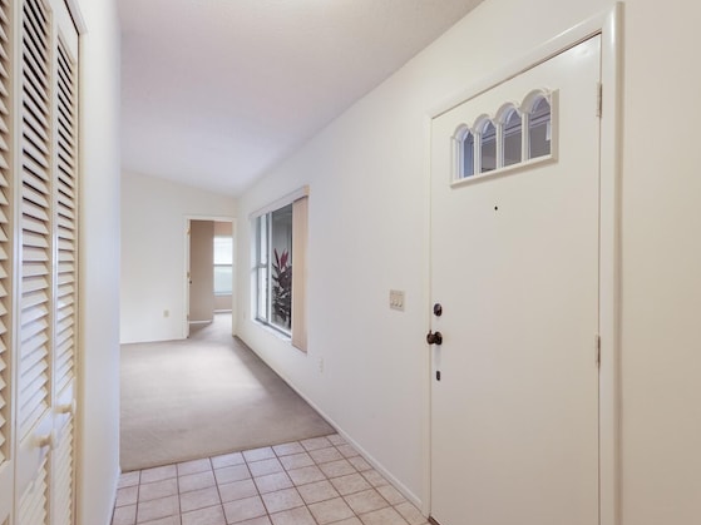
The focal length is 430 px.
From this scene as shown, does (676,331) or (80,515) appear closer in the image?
(676,331)

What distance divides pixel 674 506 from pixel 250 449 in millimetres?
2395

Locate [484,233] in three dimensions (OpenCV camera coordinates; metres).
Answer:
(0.55, -0.12, 1.78)

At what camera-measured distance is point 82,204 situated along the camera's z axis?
4.58ft

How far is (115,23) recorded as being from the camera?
6.68 ft

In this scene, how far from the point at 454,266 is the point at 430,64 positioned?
1.03 metres

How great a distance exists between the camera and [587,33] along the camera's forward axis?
4.41 ft

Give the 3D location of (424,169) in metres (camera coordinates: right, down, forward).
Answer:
(0.37, -0.46, 2.15)

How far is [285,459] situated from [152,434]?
1064 millimetres

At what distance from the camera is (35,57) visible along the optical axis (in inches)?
36.1

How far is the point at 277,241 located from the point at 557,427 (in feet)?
14.3

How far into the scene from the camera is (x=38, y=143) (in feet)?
3.14

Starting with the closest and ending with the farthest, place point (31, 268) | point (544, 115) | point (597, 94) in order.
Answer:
point (31, 268) < point (597, 94) < point (544, 115)

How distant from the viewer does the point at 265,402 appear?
12.5ft

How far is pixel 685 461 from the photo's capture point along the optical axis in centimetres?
111

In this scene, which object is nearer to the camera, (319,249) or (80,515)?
(80,515)

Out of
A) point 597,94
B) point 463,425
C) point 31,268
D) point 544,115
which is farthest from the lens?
point 463,425

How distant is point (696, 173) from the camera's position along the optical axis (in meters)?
1.10

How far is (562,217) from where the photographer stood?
1.45 meters

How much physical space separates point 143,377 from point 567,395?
4375 mm

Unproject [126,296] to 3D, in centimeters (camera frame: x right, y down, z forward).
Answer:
(-333, 50, 645)

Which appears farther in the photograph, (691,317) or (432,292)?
(432,292)

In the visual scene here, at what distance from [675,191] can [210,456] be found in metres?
2.79
